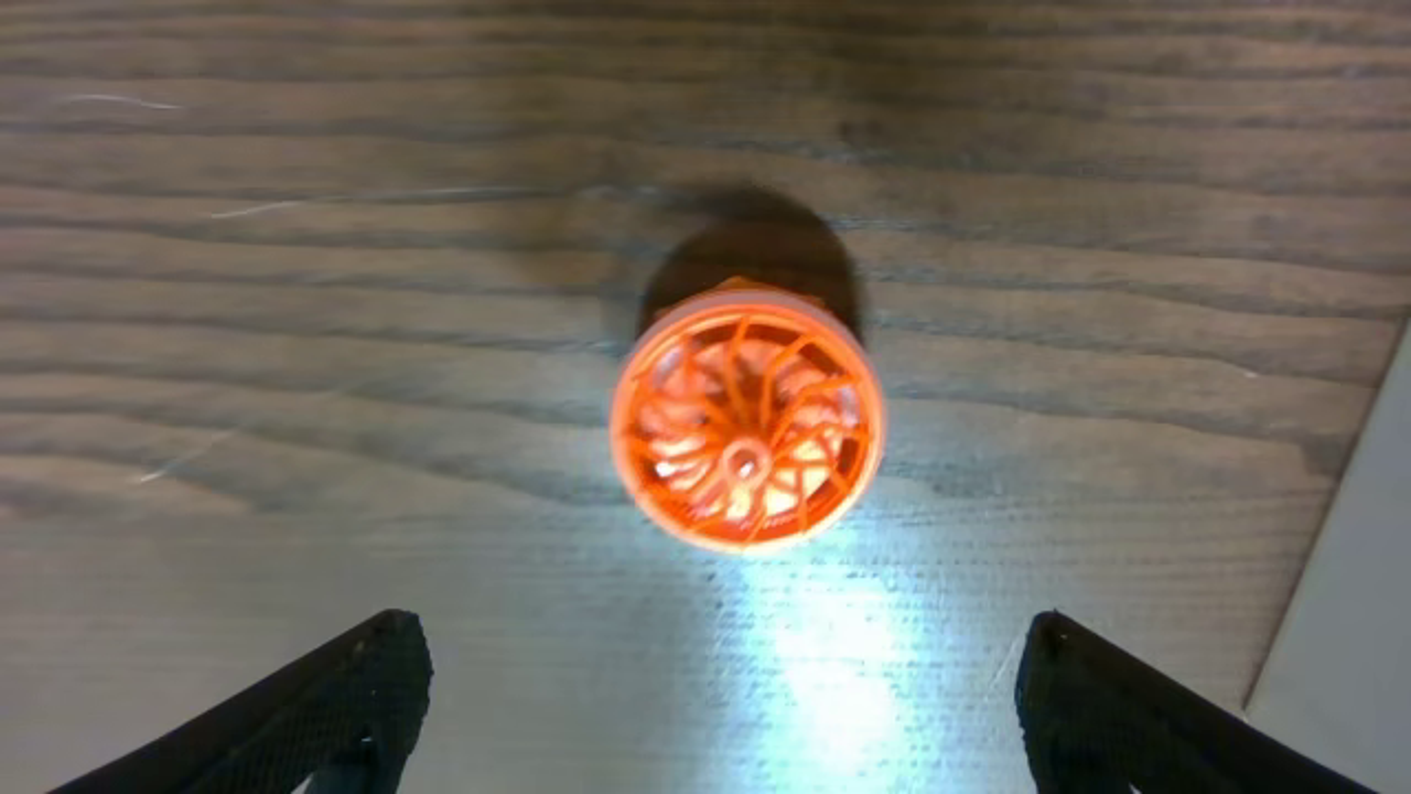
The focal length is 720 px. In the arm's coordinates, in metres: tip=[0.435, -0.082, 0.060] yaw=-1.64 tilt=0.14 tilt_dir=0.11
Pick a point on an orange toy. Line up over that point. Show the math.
Orange toy: at (746, 426)
Spot straight below the gripper: (712, 503)
Offset right in the image ≈ 0.006 m
Offset up in the image ≈ 0.015 m
Image right, in the arm's axes = (cos(yaw), sin(yaw)) = (cos(-1.64), sin(-1.64)) = (-0.069, -0.998)
Image up, in the arm's axes = (-sin(yaw), cos(yaw)) = (0.998, -0.069)
Move = offset right · image right + offset up · image up = 0.006 · (-0.069, -0.998) + 0.015 · (0.998, -0.069) = (0.015, -0.007) m
New position = tip + move = (0.435, -0.082) + (0.015, -0.007) = (0.450, -0.089) m
Distance to move = √(0.015² + (-0.007)²) = 0.017 m
Lined up already (within 0.02 m)? 0.017 < 0.02, so yes
